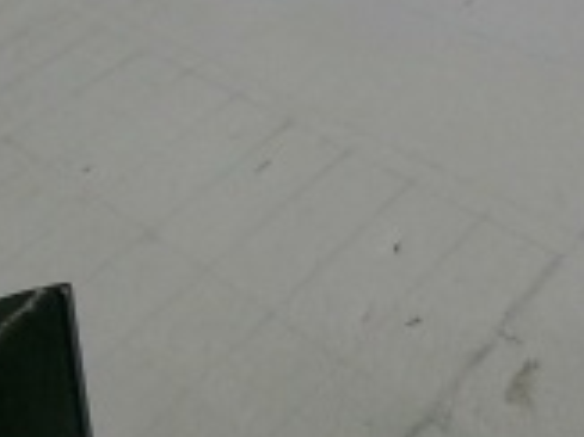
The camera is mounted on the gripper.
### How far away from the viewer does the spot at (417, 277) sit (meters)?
Approx. 0.160m.

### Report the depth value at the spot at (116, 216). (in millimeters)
Approx. 184mm.

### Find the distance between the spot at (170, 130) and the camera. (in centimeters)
Approx. 20.4cm.

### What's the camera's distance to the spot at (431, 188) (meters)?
Approx. 0.178m.

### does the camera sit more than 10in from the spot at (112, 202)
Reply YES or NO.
NO.

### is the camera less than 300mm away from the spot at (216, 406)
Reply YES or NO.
YES.

